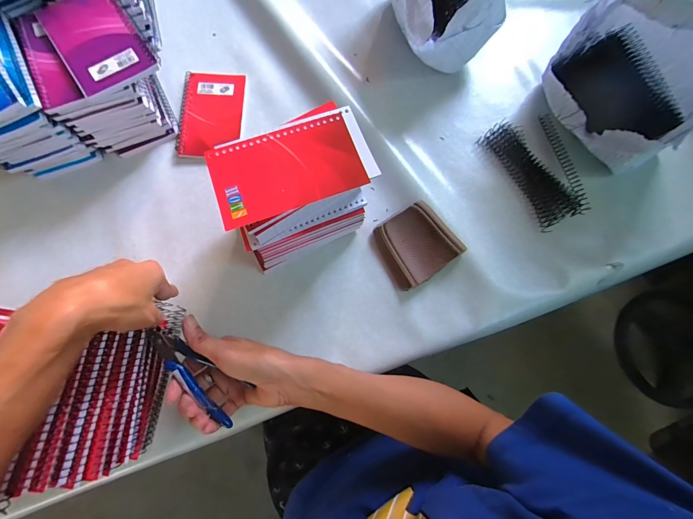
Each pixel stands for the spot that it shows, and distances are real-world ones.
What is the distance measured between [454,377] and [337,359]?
106.1 cm

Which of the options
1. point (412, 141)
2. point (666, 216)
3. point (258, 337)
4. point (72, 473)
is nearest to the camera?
point (72, 473)

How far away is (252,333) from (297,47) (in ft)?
1.358

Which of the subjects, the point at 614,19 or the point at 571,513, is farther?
the point at 614,19

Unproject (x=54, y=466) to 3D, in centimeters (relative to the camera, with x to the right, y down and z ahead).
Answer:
(-23.4, 16.5, 25.9)

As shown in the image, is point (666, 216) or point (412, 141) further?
point (666, 216)

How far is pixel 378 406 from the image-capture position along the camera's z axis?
0.327 meters

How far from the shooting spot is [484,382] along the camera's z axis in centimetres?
125.7

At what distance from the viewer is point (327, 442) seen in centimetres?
47.9

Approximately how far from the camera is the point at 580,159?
0.431 metres

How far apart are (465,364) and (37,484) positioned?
1.276 metres

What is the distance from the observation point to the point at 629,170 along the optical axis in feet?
1.374

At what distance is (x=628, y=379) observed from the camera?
50.10 inches

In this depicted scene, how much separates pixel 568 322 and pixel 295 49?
1.450 meters

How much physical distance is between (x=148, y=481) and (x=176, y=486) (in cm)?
11.0

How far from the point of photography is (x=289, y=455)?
485mm

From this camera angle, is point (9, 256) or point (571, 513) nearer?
point (571, 513)

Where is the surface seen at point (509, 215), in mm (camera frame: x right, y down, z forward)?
(215, -58, 429)

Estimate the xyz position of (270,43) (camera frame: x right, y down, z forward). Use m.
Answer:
(-0.114, -0.324, 0.486)

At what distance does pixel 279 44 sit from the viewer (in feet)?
1.587

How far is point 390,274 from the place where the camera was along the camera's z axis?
41.1cm

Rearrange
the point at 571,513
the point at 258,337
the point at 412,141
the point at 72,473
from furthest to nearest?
the point at 412,141
the point at 258,337
the point at 72,473
the point at 571,513

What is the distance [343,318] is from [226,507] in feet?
3.608
